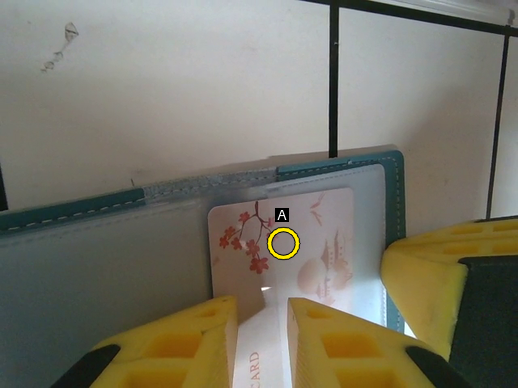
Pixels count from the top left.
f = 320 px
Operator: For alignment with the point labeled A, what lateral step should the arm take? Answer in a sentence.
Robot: Taken left-right from the claw, the point labeled A is located 0.8 centimetres right.
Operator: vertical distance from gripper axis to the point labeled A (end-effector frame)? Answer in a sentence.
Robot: To line the gripper up with the point labeled A in its own frame, it must move 0.8 centimetres up.
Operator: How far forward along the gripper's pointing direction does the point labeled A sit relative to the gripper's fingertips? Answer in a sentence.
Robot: The axial distance from the jaws to the point labeled A is 2.4 centimetres.
